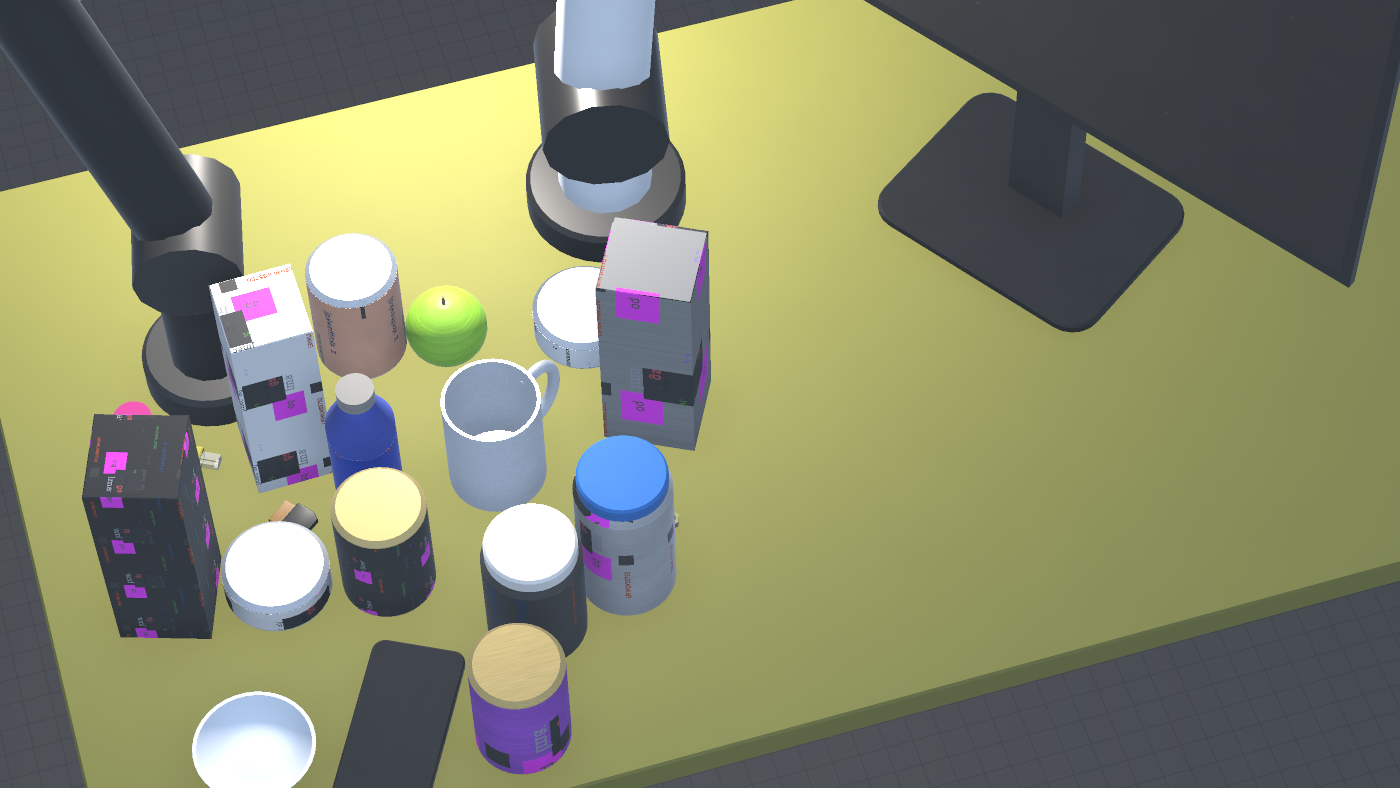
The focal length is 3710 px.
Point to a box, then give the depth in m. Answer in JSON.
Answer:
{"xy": [152, 525], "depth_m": 2.772}

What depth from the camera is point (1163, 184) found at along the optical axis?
3.150 metres

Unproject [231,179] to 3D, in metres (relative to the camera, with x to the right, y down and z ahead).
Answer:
(-0.366, -0.168, 2.904)

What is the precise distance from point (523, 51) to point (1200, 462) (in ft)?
4.776

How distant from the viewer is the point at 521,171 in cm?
316.6

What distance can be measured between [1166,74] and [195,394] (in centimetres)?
81.7

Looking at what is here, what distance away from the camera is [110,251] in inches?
122.98

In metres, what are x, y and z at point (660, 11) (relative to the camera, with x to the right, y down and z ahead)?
(-0.045, -0.440, 4.269)

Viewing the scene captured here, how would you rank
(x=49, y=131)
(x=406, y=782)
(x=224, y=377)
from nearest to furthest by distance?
(x=406, y=782), (x=224, y=377), (x=49, y=131)

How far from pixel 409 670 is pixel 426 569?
0.080 metres

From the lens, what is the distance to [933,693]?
9.445 ft

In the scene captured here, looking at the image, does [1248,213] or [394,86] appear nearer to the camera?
[1248,213]

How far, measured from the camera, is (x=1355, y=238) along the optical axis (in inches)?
112.24

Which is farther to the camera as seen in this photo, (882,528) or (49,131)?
(49,131)

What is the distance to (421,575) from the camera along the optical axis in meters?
2.890

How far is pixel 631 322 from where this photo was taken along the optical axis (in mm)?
2870

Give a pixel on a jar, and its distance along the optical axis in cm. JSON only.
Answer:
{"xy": [535, 573], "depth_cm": 279.4}

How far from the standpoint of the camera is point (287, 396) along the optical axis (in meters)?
2.890

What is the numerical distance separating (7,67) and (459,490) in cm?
146.7
